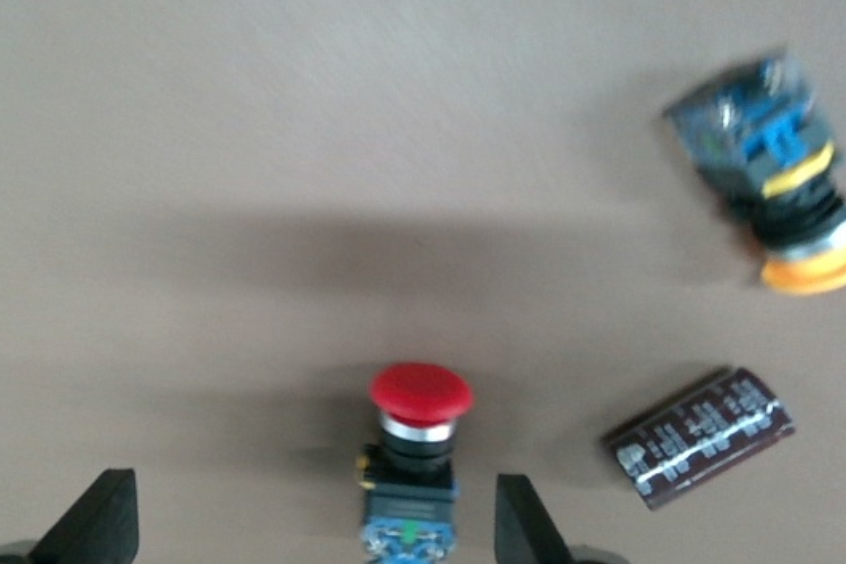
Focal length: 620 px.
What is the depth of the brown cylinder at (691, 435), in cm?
22.4
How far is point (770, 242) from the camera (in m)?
0.215
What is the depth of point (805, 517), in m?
0.259
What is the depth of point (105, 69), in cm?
23.7
